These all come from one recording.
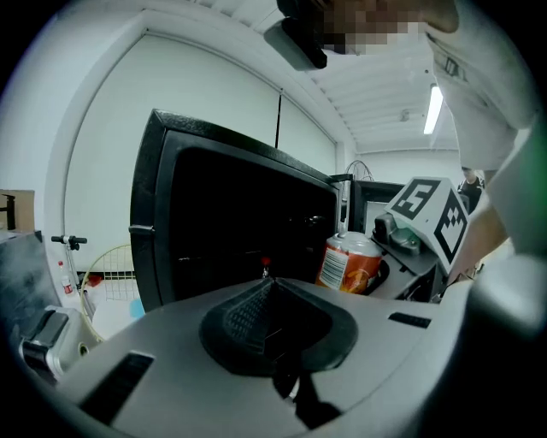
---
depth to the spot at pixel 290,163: 0.2 m
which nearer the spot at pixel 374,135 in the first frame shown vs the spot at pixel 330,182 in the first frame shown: the spot at pixel 330,182 in the first frame shown
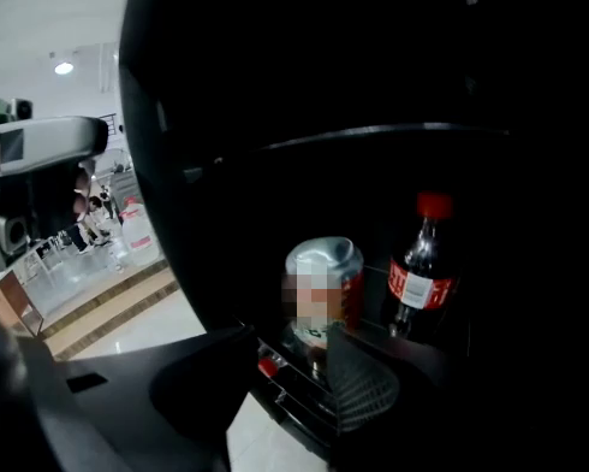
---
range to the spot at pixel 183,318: 1.1 m
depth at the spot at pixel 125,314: 1.0 m
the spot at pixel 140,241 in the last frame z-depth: 1.4 m
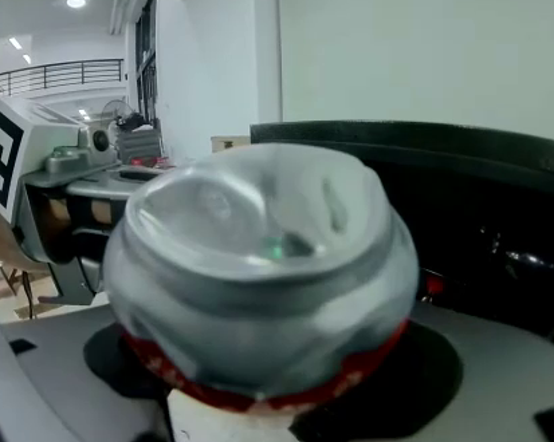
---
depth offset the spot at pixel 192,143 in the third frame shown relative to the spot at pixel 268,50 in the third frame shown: 1.0 m
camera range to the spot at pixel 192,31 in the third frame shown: 1.4 m
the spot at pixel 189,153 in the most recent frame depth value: 2.1 m
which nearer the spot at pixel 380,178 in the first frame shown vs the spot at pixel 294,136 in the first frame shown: the spot at pixel 294,136 in the first frame shown
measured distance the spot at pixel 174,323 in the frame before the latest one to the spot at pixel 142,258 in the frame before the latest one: 0.8 m
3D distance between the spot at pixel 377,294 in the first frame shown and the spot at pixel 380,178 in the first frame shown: 3.6 m
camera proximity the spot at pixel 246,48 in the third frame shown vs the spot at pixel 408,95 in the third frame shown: the spot at pixel 408,95 in the third frame shown
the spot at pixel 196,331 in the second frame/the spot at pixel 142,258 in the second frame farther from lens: the spot at pixel 142,258 in the second frame
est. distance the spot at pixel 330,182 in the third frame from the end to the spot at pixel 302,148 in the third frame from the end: 1.7 m
